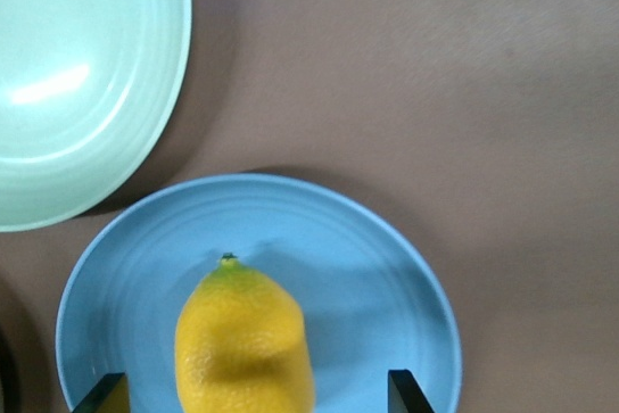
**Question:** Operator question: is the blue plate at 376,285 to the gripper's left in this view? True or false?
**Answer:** False

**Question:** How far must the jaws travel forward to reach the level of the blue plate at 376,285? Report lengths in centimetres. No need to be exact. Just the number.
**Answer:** 5

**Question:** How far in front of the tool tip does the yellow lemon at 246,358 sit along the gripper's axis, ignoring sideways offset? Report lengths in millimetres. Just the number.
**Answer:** 5

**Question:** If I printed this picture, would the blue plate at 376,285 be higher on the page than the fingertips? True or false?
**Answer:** True

